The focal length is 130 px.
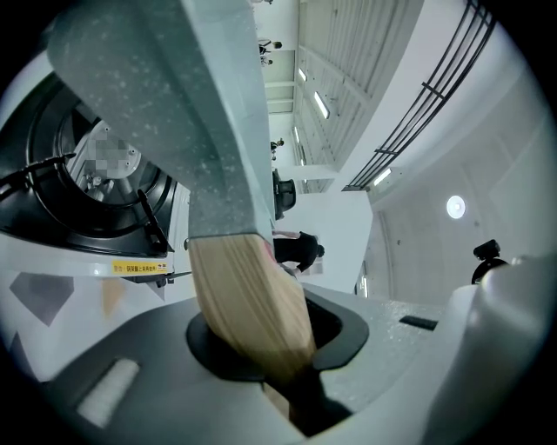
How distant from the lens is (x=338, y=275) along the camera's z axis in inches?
111.61

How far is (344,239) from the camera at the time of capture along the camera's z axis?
304.6 centimetres

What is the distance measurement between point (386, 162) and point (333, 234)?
2.185 m

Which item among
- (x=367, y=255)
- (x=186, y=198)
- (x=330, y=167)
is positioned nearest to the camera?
(x=186, y=198)

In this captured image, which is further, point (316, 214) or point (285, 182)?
point (316, 214)

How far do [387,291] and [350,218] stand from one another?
167.29 inches

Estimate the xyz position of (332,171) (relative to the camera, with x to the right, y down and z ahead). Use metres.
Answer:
(1.211, -1.035, 2.616)

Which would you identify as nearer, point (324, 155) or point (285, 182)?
point (285, 182)

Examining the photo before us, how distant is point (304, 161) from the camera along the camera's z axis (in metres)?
5.126

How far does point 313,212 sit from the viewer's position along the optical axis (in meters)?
3.242

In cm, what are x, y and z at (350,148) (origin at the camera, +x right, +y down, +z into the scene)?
(131.1, -127.6, 199.7)

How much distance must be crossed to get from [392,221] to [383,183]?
1.754 m

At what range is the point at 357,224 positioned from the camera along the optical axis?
312.5cm

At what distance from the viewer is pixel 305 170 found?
264.4 centimetres

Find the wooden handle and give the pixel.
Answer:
(247, 304)

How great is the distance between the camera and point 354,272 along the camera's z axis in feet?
9.336

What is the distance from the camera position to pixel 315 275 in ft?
9.382

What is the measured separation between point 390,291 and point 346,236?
12.763 ft
